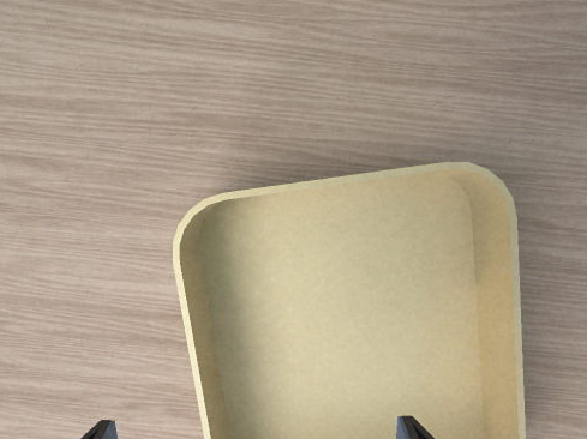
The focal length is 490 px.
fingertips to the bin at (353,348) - 155 mm
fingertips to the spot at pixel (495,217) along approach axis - 115 mm
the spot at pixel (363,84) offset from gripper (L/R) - right: 56 mm
